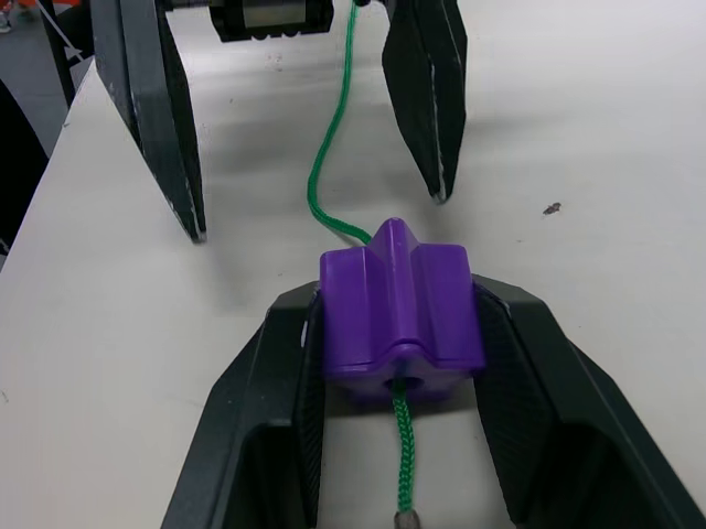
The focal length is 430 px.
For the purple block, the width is 2.9cm.
